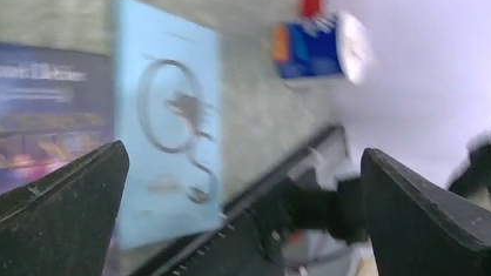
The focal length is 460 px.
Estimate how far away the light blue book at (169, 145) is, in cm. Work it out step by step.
Physical size ≈ 21.7 cm
Endpoints: (167, 13), (171, 238)
Apparent size = √((171 − 167)² + (238 − 13)²) = 225 px
Depth = focal length × physical size ÷ apparent size = 460 × 21.7 ÷ 225 = 44.4 cm
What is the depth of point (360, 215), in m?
0.582
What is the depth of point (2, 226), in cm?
8.1
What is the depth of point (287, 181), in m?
0.665
